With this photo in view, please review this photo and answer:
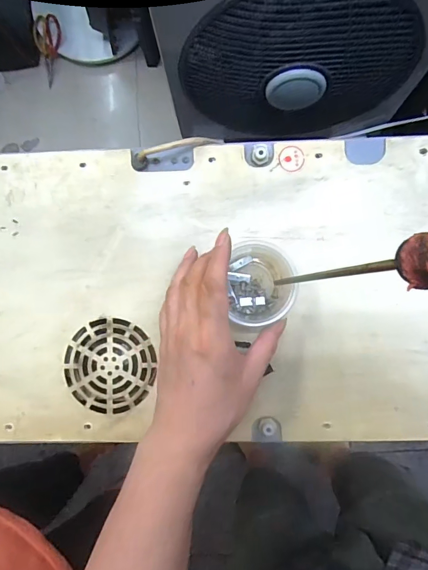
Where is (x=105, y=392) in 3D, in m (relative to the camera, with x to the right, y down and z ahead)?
(-0.113, 0.112, 0.403)

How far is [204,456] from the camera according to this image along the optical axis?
0.300 m

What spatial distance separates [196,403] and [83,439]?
0.174 meters

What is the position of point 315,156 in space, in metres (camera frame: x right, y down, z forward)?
(0.104, -0.131, 0.396)

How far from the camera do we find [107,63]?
1.149 metres

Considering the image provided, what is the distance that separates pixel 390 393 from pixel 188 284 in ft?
0.764

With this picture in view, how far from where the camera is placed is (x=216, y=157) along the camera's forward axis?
40.0 cm

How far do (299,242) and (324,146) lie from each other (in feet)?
0.337

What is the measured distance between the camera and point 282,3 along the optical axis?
1.461ft

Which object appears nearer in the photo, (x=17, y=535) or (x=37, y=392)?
(x=37, y=392)

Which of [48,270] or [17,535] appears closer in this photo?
[48,270]

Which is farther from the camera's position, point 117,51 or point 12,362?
point 117,51

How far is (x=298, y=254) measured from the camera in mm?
391

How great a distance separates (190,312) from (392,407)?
229mm

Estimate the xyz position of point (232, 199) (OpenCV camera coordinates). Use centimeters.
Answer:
(1.9, -8.8, 39.8)

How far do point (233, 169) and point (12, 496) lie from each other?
2.678 ft

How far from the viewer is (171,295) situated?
0.343 metres

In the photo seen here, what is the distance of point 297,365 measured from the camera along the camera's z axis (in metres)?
0.398

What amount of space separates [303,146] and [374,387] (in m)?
0.256

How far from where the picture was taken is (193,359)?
0.302 m

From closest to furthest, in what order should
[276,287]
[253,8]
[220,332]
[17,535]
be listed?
[220,332], [276,287], [253,8], [17,535]

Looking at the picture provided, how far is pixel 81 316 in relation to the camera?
40.8cm

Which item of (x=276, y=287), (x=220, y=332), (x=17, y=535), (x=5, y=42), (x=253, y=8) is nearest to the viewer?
(x=220, y=332)
